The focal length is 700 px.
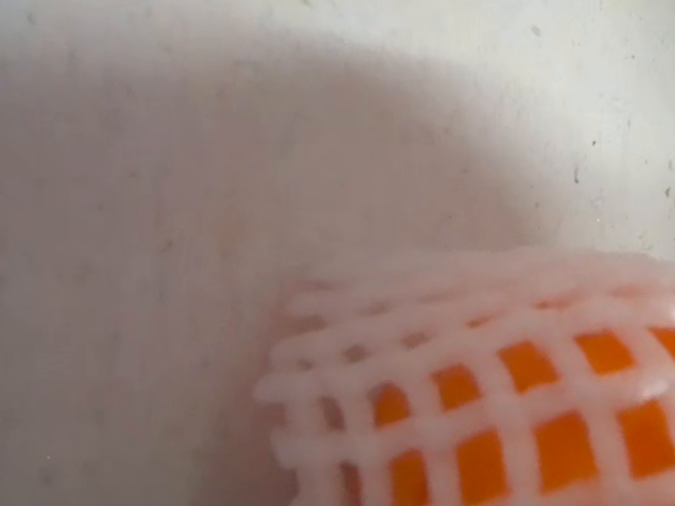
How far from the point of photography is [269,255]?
104mm

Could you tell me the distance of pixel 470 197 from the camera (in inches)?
4.80

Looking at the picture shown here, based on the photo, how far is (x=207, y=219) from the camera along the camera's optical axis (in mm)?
99

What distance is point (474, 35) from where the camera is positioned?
0.396 feet

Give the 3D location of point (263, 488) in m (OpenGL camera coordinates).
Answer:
(-0.009, -0.030, -0.107)

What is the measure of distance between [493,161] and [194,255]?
53 millimetres

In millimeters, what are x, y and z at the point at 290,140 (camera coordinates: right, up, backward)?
(-6, 15, -104)

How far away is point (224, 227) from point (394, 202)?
0.027 meters

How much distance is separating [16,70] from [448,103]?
6.0 centimetres

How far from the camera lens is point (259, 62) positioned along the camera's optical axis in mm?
101

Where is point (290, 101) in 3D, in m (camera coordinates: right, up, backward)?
(-0.006, 0.020, -0.103)

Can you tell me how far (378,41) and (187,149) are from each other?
3.2 centimetres

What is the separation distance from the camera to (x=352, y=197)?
0.110m

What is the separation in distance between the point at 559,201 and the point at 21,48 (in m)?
0.090

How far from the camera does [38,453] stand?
0.303ft

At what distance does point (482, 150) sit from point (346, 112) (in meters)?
0.028

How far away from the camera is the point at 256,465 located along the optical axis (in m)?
0.106

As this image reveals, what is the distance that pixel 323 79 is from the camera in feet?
0.346
